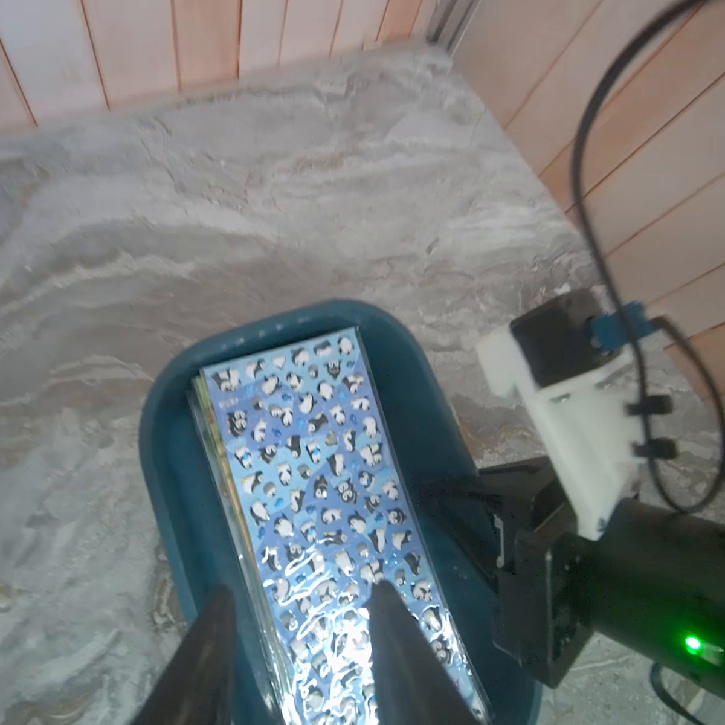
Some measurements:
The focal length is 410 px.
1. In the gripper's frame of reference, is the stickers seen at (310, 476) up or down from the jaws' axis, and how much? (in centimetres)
6.2cm down
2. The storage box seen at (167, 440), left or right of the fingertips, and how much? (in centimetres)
7.3cm left
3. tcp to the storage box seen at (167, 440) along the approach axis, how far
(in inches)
4.5in
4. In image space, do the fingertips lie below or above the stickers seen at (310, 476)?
below
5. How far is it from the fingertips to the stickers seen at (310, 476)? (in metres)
0.129m
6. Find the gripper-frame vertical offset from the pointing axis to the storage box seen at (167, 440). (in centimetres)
4.1cm down
